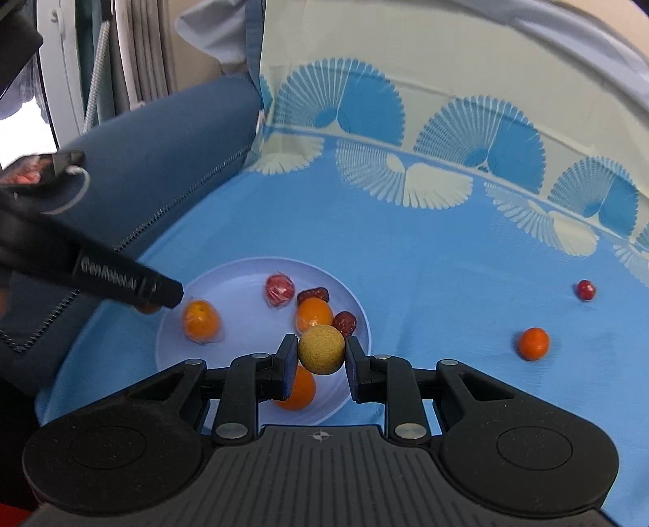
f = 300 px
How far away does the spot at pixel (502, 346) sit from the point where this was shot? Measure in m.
~0.286 meters
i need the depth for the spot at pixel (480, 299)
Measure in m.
~0.335 meters
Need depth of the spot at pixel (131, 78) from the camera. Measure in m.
~0.561 meters
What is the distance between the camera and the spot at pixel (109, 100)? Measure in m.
~0.590 meters
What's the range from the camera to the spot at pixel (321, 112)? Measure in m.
~0.550 meters
